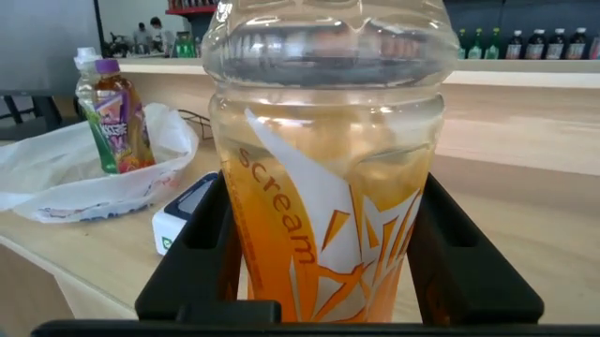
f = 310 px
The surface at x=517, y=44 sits 1594mm from the camera.
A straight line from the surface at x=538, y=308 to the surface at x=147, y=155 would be 548mm long.
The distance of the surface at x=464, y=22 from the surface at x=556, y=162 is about 1618mm.
